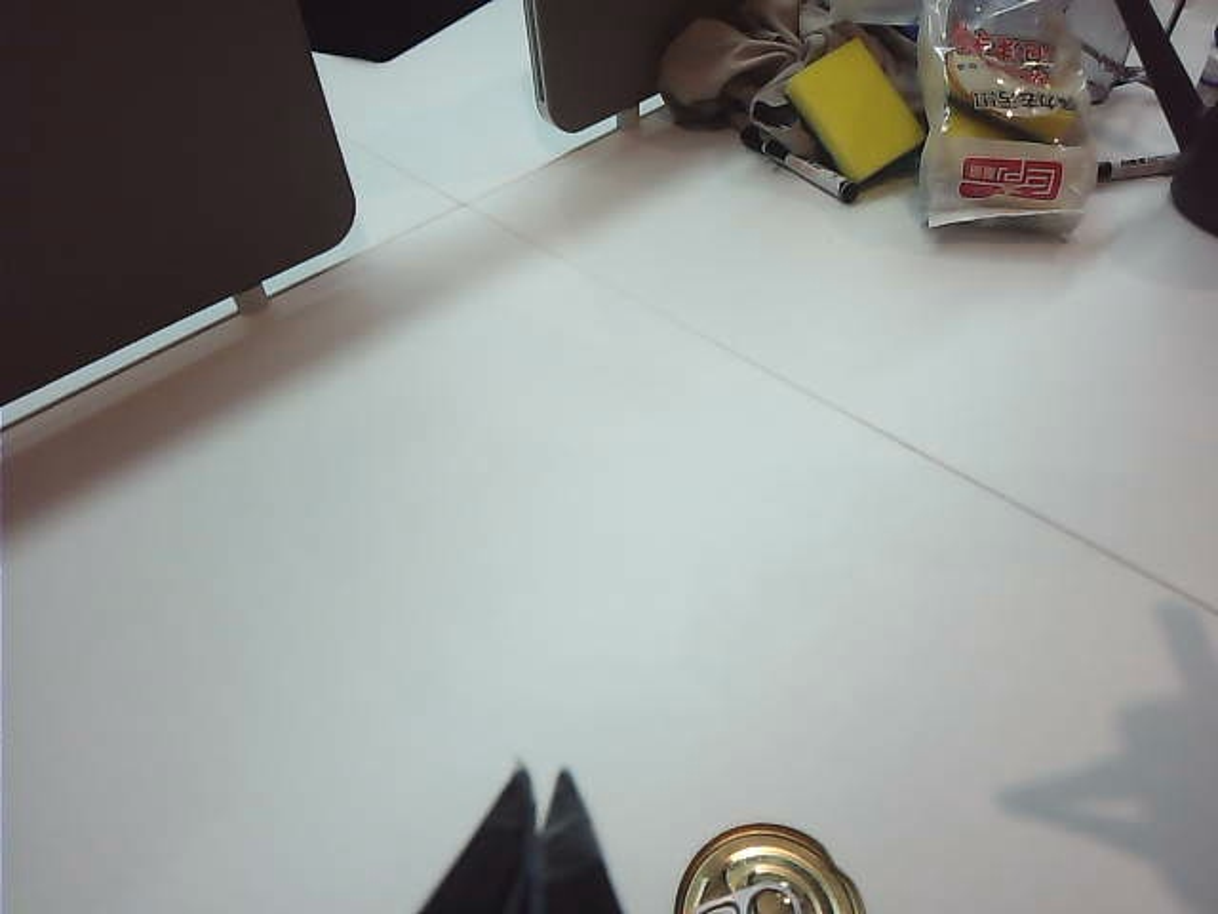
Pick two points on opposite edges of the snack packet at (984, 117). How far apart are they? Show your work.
Real span ≈ 11.8 cm
Endpoints: (927, 117), (1089, 117)
Span in pixels = 1089 − 927 = 162 px
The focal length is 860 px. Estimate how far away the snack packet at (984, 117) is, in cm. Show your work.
Depth = focal length × real span / span in pixels = 860 × 11.8 / 162 = 62.6 cm
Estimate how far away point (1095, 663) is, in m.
0.411
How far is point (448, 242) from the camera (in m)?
0.731
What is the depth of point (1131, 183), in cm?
72.0
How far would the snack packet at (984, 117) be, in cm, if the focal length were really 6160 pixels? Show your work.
Depth = focal length × real span / span in pixels = 6160 × 11.8 / 162 = 448.7 cm
